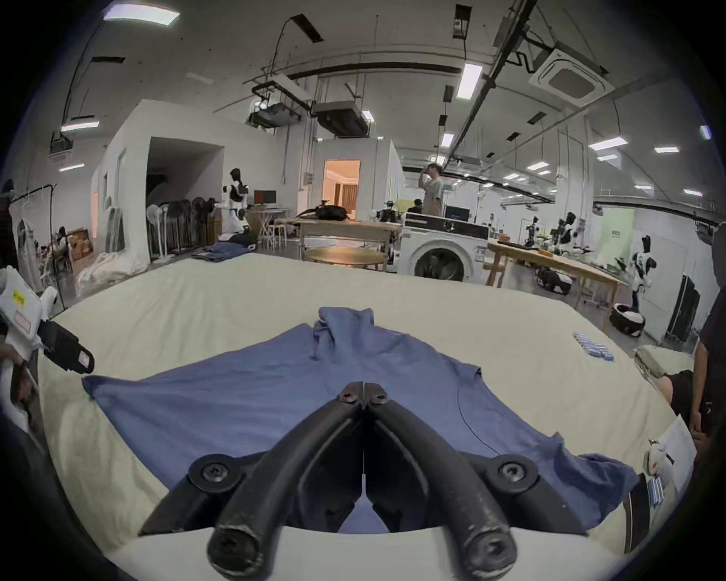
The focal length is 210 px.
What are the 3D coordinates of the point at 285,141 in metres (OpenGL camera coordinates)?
(-2.285, 4.387, -5.084)

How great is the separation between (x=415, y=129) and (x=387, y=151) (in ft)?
9.10

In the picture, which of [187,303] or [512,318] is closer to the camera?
[187,303]

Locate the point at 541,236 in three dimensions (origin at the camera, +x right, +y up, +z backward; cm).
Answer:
(519.0, 157.1, -471.3)

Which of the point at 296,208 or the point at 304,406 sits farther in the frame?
the point at 296,208

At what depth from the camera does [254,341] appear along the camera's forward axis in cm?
37.4

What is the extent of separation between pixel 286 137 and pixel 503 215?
7.74 m

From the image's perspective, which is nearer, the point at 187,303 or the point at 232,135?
the point at 187,303

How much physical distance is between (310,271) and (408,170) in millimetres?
8361

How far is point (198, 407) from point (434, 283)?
861 millimetres

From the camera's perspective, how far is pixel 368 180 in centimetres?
577.7

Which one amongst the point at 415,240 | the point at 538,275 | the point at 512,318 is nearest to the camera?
the point at 512,318

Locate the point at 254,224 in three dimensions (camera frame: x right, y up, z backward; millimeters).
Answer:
(-2408, 1466, -4240)

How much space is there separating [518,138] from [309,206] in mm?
8628

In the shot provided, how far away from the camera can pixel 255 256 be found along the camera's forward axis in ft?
3.31

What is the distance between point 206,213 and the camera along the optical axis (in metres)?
3.50

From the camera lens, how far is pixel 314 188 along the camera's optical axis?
612.7 cm

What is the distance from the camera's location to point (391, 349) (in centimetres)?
38.2

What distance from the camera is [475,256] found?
1293mm

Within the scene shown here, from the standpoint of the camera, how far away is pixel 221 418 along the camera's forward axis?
0.676ft

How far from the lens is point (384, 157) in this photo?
215.42 inches

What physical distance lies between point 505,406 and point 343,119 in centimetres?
602.0

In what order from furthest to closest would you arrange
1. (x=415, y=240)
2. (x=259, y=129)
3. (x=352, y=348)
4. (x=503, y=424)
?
(x=259, y=129) > (x=415, y=240) > (x=352, y=348) > (x=503, y=424)
